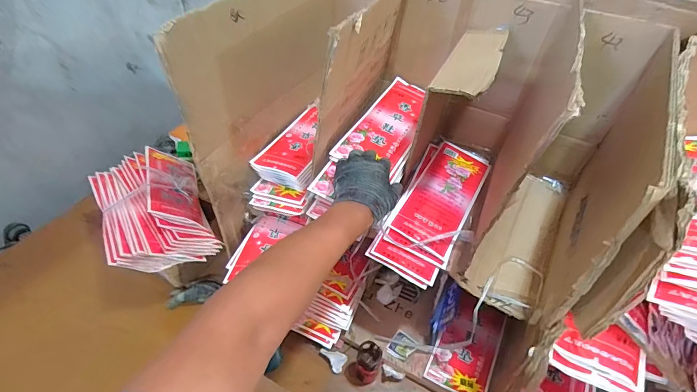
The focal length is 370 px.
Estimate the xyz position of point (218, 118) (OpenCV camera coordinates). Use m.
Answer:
(-0.225, -0.134, 0.629)

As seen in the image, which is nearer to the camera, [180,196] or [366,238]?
[366,238]

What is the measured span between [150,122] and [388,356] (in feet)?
4.560

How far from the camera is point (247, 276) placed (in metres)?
0.352

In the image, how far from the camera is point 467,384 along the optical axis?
0.725 meters

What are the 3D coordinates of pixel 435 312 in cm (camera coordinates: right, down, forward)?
(17.8, 24.2, 75.9)

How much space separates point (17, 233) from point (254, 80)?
124.7cm

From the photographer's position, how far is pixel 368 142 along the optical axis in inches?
27.30

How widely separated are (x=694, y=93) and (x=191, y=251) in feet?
3.075

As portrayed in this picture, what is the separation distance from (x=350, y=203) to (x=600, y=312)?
31.9 cm

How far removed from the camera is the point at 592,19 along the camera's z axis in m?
0.617

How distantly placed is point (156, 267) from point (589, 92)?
91.1 centimetres

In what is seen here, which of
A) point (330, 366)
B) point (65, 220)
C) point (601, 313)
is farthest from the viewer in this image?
point (65, 220)

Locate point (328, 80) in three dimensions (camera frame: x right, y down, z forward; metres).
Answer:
(-0.029, -0.163, 0.516)

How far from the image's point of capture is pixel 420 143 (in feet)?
2.664

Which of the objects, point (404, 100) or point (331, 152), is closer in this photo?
point (331, 152)

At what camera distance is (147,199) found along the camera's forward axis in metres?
0.733

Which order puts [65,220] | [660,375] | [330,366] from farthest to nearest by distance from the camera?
[65,220] → [330,366] → [660,375]

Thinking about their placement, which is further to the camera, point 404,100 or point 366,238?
point 404,100

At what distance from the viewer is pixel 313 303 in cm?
80.0

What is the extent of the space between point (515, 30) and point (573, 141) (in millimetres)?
263

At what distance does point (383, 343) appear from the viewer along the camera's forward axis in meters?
0.785

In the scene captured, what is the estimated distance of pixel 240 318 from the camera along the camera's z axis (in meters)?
0.323
